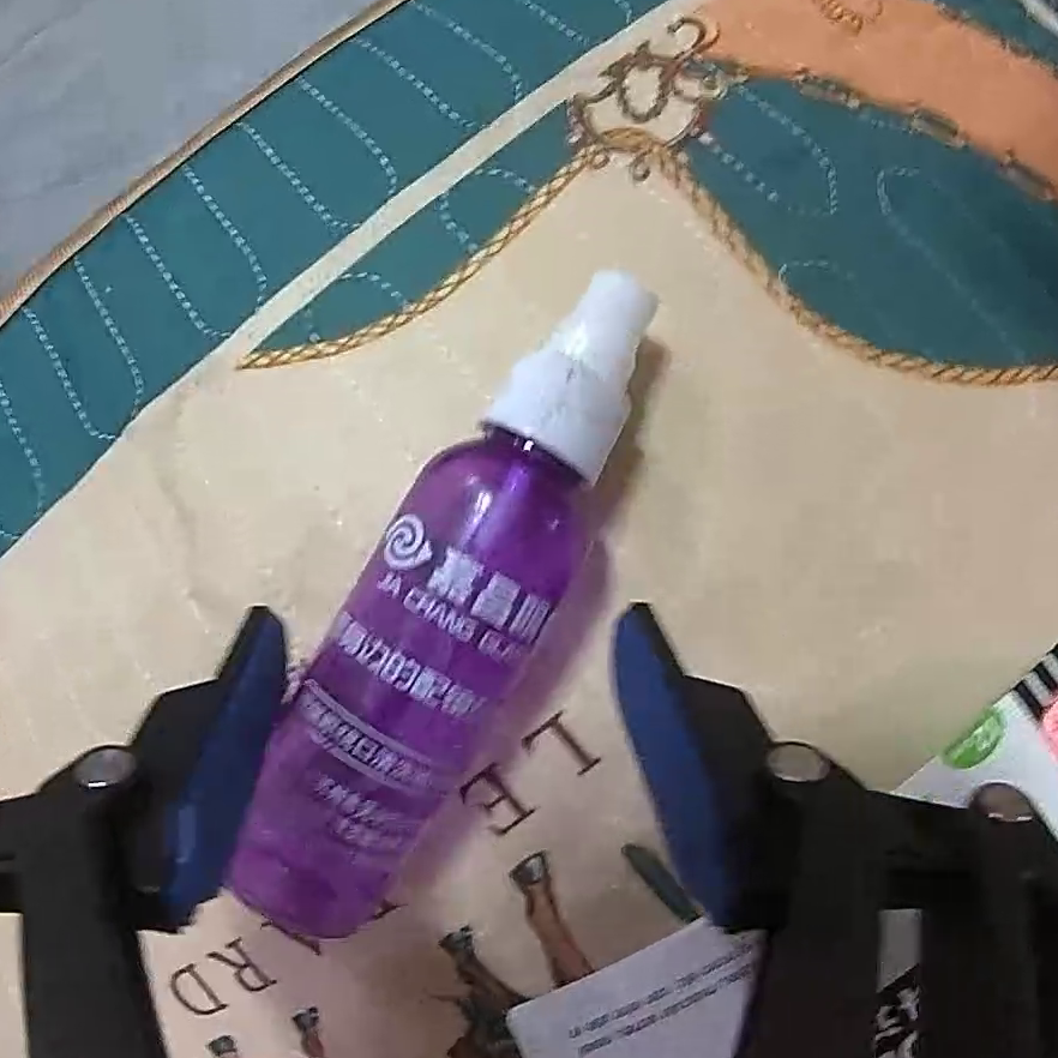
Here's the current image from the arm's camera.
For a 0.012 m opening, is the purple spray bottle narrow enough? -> no
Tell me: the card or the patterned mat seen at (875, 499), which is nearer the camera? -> The nearer one is the card.
